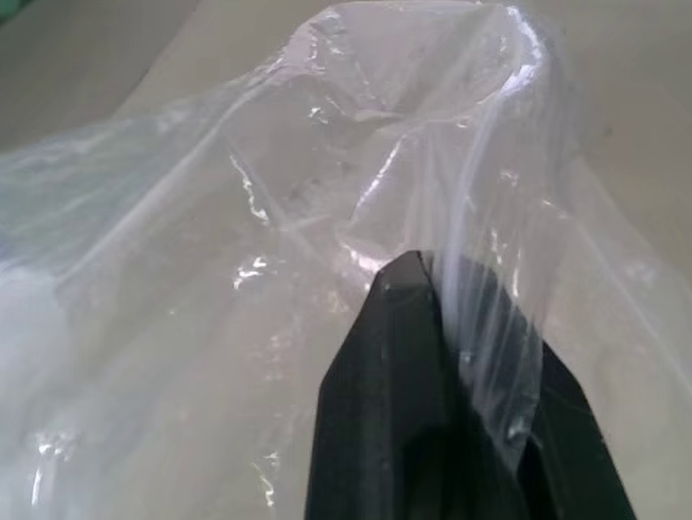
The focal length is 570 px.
What depth would a depth sensor at the camera report for the surface at (464,278)?
3.0 in
I want to know how far the surface at (445,266) is from the camera.
3.1 in
What's the depth of the surface at (551,370) in this frame?
2.6 in
Could you estimate how far the surface at (572,448) is from the camera?
2.3 in
